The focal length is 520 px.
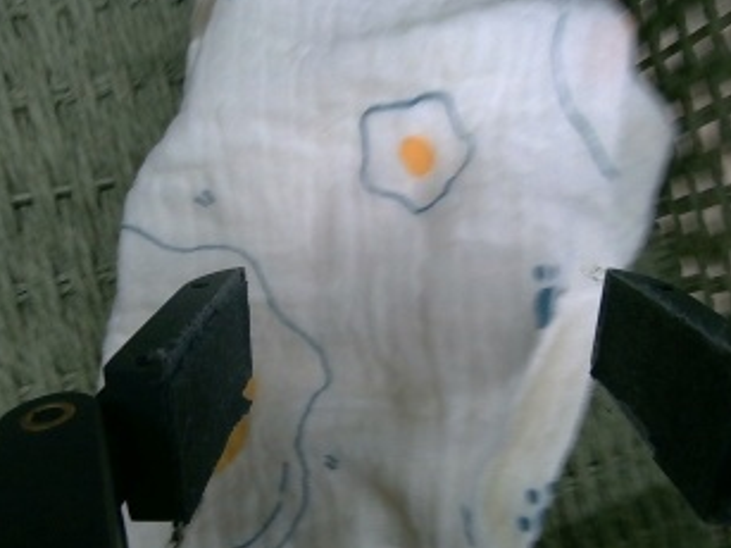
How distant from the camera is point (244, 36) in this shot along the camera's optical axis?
141 mm

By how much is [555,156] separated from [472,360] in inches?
2.45

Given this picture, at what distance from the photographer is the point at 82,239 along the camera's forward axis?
14.6 cm

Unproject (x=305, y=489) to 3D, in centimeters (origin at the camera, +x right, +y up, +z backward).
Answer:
(-1.6, -5.9, -14.3)

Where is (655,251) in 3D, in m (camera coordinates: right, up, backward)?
(0.103, 0.008, -0.179)

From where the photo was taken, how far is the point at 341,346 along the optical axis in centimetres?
14.5

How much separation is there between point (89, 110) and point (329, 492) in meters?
0.13

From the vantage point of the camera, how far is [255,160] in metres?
0.14

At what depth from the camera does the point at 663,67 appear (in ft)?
0.53

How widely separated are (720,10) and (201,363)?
0.534ft

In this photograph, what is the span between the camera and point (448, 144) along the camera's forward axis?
0.14 meters

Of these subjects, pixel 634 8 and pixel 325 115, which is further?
pixel 634 8

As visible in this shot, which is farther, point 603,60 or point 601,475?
point 601,475

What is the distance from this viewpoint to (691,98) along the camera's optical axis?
154 millimetres

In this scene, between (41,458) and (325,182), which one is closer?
(41,458)

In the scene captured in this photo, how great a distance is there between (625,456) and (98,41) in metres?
0.21

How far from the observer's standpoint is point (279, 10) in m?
0.14
